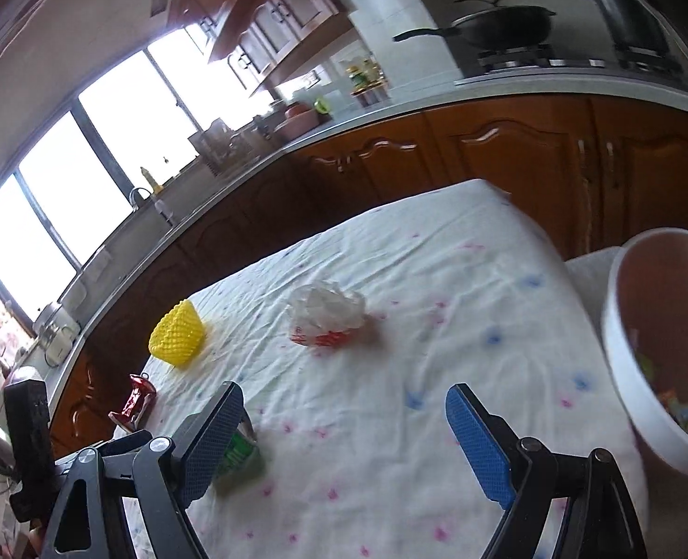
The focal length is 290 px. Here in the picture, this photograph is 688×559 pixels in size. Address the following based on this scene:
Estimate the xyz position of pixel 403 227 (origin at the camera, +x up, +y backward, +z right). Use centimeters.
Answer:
(6.7, -36.0, 7.6)

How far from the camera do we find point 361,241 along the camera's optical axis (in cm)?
39.3

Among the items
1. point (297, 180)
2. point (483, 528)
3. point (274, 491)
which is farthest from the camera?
point (297, 180)

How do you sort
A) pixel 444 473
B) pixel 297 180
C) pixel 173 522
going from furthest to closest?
pixel 297 180
pixel 444 473
pixel 173 522

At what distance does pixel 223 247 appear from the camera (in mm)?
1351

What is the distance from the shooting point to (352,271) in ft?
1.15

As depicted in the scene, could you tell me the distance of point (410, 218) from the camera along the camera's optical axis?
0.37 metres

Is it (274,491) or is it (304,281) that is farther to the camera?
(304,281)

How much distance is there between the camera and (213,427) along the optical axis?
84 millimetres

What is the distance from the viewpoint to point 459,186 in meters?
0.39

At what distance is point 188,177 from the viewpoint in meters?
1.56

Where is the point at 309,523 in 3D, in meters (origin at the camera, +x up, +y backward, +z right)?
(-0.160, -0.139, -0.023)

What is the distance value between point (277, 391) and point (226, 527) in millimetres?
139

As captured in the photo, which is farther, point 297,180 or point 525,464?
point 297,180

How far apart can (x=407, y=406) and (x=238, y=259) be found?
1.36 m

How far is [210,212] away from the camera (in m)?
1.30

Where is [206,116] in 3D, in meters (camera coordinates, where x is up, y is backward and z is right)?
(1.211, -1.695, -0.984)

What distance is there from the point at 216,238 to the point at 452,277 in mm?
1315

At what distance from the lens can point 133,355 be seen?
3.765 feet

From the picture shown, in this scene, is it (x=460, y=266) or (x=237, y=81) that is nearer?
(x=460, y=266)

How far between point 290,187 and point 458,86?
105.5 centimetres

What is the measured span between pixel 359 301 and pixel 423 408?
10.9 cm

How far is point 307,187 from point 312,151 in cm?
28.0
